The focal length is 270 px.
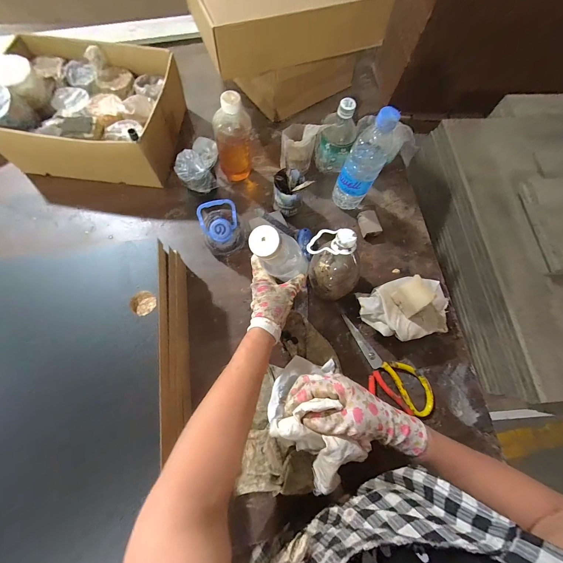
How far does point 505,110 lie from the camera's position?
820 millimetres

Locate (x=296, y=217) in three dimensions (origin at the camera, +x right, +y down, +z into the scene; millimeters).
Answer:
(32, -141, 587)

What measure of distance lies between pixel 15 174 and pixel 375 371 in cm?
83.1

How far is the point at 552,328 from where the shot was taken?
1.928ft

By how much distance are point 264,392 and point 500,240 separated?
70.6 centimetres

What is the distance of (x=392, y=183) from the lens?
62.2 centimetres

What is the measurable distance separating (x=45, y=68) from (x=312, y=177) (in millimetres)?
576

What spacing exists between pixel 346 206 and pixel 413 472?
0.474 meters

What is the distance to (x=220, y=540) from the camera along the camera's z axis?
223mm

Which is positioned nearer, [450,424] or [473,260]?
[450,424]

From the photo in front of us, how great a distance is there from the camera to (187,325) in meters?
0.477

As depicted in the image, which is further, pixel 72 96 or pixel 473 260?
pixel 473 260

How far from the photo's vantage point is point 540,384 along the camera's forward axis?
54.7 cm

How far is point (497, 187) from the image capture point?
2.389ft

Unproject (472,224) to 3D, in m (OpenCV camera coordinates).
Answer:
(0.508, -0.153, 0.708)

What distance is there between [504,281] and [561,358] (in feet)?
0.631

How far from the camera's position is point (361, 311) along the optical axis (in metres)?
0.462

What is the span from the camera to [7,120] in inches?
18.16

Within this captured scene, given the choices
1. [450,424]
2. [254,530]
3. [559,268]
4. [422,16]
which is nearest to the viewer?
[254,530]

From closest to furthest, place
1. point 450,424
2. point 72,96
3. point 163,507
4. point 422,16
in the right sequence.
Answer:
point 163,507 < point 450,424 < point 72,96 < point 422,16

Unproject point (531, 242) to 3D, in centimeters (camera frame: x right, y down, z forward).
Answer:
(60.7, -9.6, 64.6)

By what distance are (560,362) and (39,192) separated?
1153 millimetres
